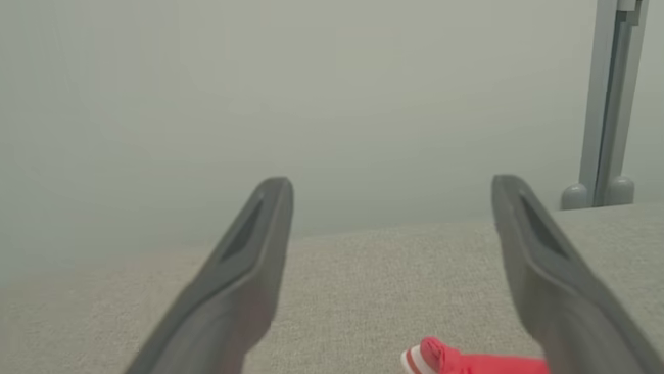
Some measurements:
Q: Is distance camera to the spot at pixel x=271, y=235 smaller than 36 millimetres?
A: No
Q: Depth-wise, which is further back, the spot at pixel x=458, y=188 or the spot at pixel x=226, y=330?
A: spot at pixel x=458, y=188
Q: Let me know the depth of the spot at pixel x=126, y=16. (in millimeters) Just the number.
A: 615
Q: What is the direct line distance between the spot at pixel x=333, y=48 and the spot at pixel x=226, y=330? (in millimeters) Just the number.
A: 589
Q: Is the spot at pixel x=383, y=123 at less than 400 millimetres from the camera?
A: No
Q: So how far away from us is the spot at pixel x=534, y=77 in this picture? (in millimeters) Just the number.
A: 640
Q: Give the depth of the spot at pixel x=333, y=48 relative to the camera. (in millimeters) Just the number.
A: 629
